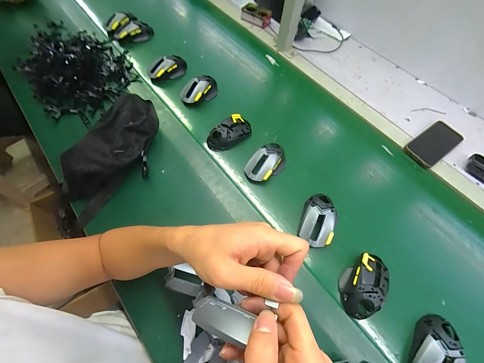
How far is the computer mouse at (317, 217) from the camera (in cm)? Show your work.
Edge pixels: (317, 193), (317, 247)
True span across the line of sight ≈ 11.3 cm
Apparent span = 247 - 193 = 54 px
Focal length ≈ 210 px
Depth = focal length · true span / apparent span = 210 · 11.3 / 54 = 43.9 cm
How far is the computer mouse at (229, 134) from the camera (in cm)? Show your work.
Edge pixels: (208, 148), (247, 121)
True span across the line of sight ≈ 11.8 cm
Apparent span = √((247 - 208)² + (148 - 121)²) = 47 px
Depth = focal length · true span / apparent span = 210 · 11.8 / 47 = 52.7 cm
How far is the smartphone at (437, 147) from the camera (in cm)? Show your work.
Edge pixels: (414, 159), (451, 127)
True span across the line of sight ≈ 12.8 cm
Apparent span = √((451 - 414)² + (159 - 127)²) = 49 px
Depth = focal length · true span / apparent span = 210 · 12.8 / 49 = 54.9 cm
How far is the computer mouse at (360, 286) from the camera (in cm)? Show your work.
Edge pixels: (364, 252), (364, 319)
True span across the line of sight ≈ 12.5 cm
Apparent span = 319 - 252 = 67 px
Depth = focal length · true span / apparent span = 210 · 12.5 / 67 = 39.2 cm
